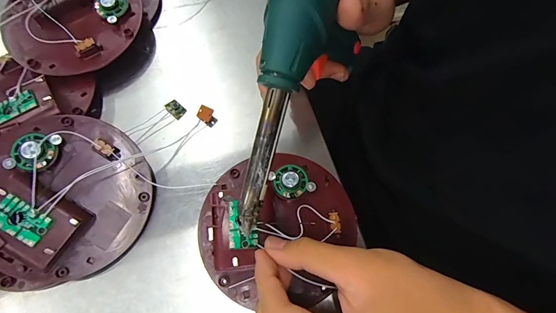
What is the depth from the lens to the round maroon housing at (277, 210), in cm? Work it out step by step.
Opposite edges: (303, 157), (303, 307)
Physical span parallel to the image plane ≈ 11.5 cm
Span in the image = 307 - 157 = 150 px
Focal length ≈ 330 px
Depth = focal length × physical span / span in the image = 330 × 11.5 / 150 = 25.3 cm
